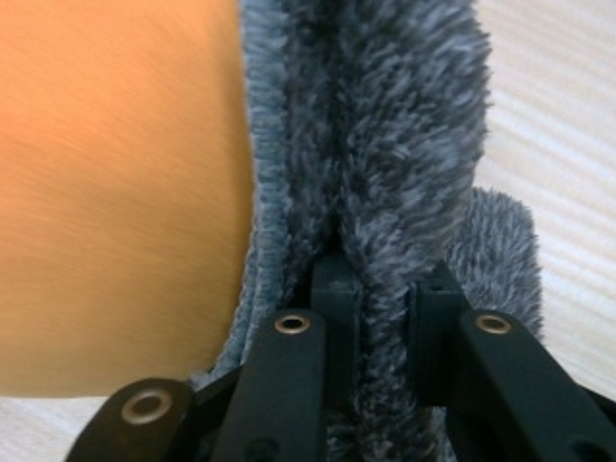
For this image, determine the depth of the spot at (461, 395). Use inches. 2.7 in
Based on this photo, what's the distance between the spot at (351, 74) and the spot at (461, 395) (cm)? 5.7 cm
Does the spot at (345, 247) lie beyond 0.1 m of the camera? nope
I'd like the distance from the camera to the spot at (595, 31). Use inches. 7.9 in
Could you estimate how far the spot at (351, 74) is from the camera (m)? 0.070 m
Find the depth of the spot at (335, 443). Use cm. 8.6 cm
